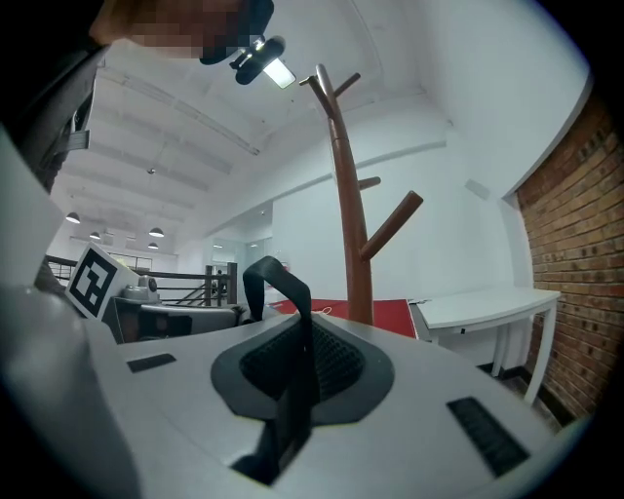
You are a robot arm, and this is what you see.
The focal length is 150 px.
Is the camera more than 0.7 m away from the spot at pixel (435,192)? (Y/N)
Y.
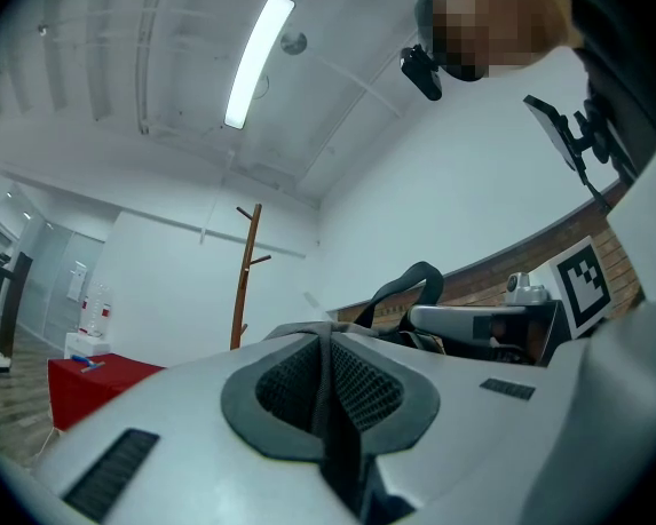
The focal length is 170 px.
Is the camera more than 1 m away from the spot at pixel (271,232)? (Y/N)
Y.
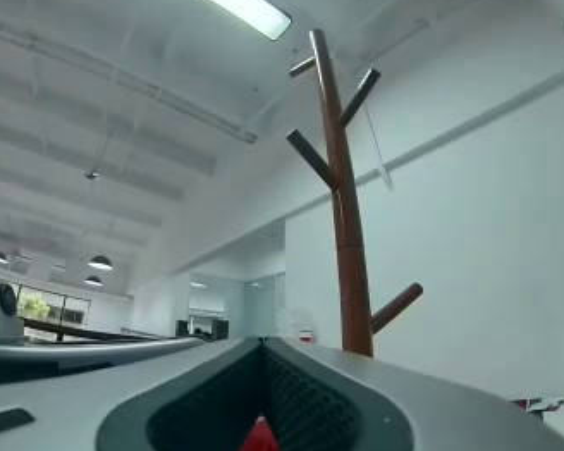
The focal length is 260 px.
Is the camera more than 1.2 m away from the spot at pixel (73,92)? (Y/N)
Y.
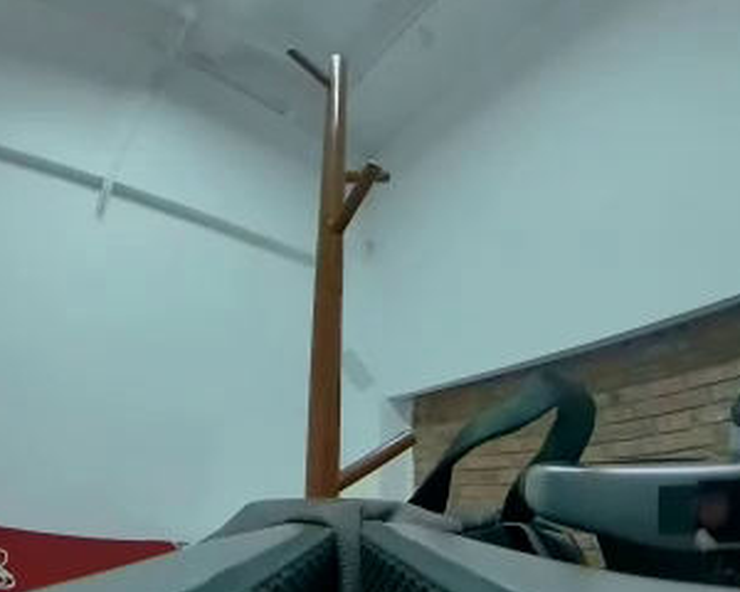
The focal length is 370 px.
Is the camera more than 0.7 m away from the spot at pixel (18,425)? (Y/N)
Y.
